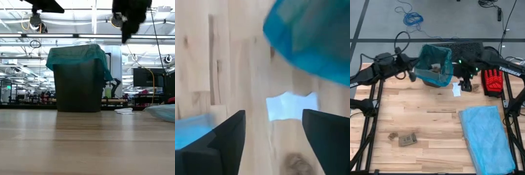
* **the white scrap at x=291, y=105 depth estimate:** 0.333 meters.
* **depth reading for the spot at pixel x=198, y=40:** 0.339 meters.
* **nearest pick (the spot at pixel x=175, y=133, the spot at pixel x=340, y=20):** The spot at pixel x=340, y=20.
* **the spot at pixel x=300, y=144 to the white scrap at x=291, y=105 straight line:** 0.083 meters.
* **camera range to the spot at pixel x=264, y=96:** 0.333 meters.
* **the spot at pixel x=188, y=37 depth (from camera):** 0.339 meters.
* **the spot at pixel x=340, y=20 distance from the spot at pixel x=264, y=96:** 0.218 meters.
